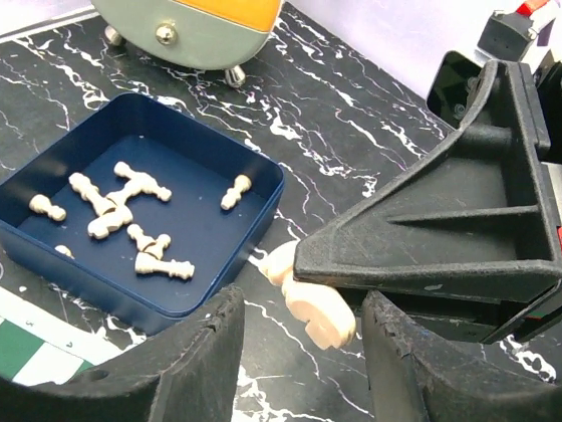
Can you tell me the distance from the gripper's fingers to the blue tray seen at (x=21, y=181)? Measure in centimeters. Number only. 31.1
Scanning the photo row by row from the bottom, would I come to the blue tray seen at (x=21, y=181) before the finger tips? no
